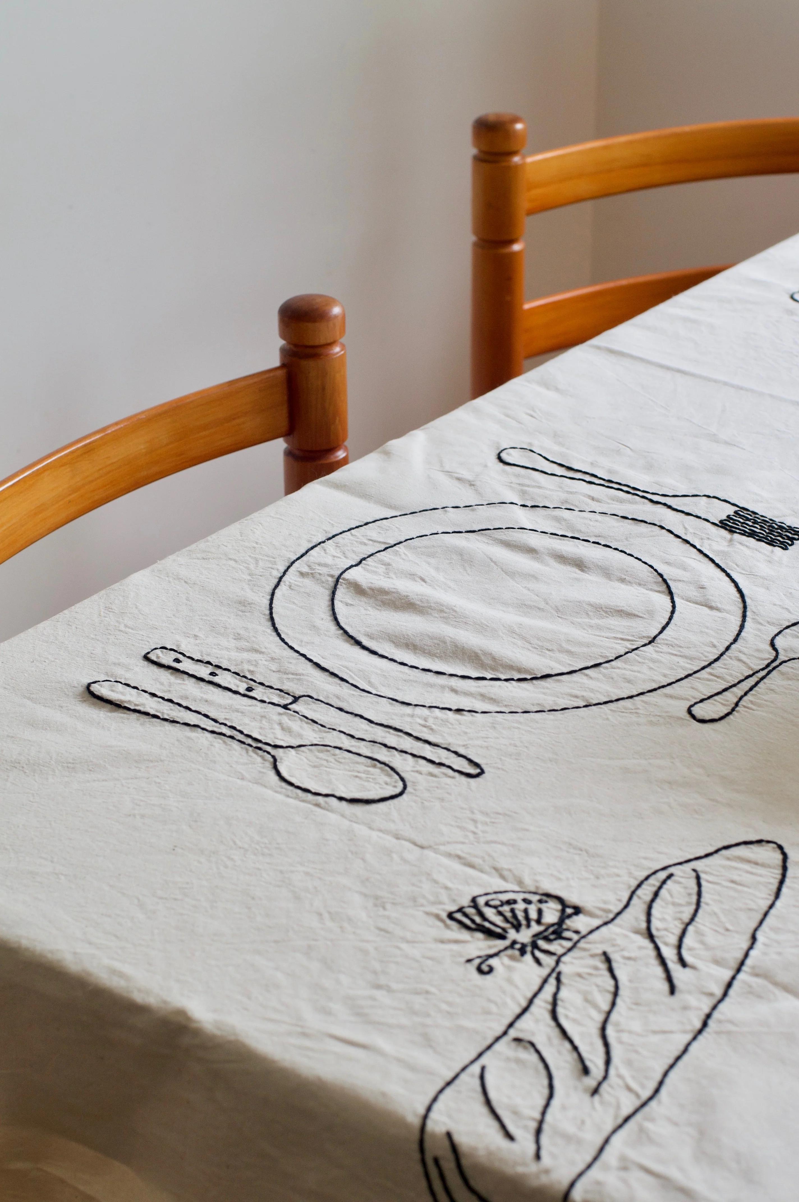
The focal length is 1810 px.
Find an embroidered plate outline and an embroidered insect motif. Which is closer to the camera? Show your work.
Embroidered plate outline: pixel (512, 693), depth ≈ 90.5 cm
Embroidered insect motif: pixel (518, 924), depth ≈ 76.8 cm
Depths: 76.8 < 90.5
Closer: embroidered insect motif
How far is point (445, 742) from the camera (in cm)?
86.9
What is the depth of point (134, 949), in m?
0.764
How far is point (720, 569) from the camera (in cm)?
100.1
